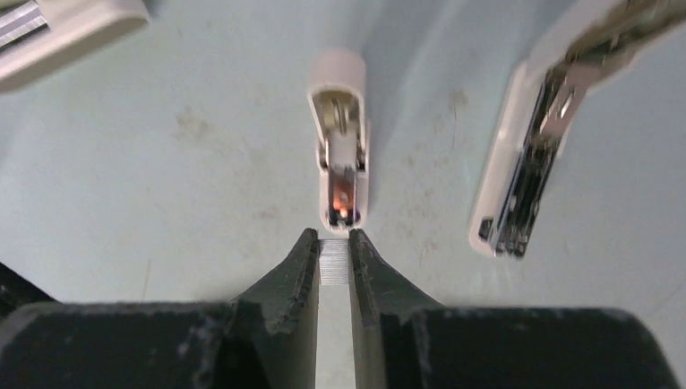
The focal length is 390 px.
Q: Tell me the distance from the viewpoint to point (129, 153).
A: Around 22.8 centimetres.
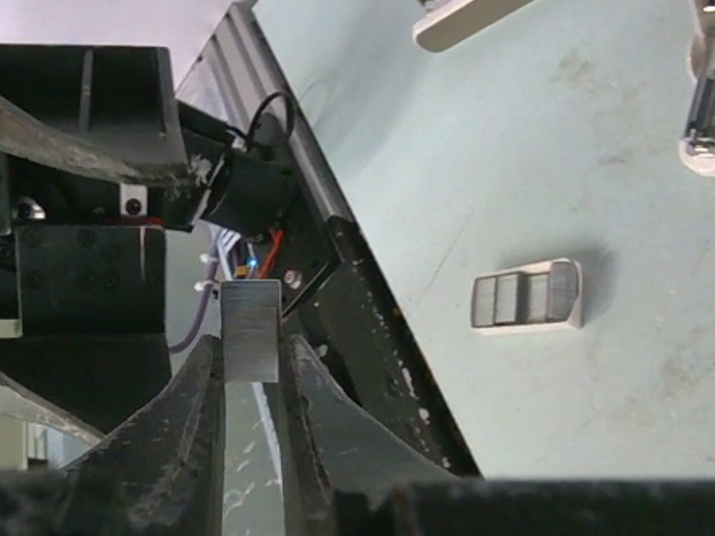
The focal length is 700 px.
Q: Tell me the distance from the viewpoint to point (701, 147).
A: Around 32.6 centimetres.
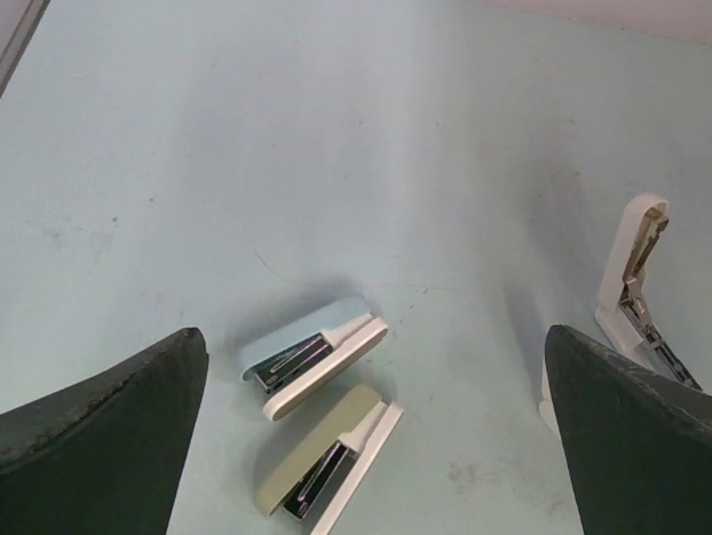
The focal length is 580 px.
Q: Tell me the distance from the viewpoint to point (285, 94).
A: Around 54.6 centimetres.
